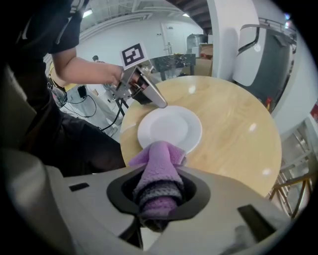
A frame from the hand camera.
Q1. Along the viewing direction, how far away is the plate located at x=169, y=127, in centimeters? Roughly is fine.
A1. Somewhere near 19 centimeters.

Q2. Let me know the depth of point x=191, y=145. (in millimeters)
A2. It's 144 millimeters away.

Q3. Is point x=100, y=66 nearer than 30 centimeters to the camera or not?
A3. yes

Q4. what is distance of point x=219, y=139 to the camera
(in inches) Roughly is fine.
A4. Close to 5 inches.

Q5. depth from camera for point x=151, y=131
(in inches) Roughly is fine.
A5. That's 8 inches.

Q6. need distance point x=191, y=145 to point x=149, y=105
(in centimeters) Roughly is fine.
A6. They're about 19 centimeters apart.

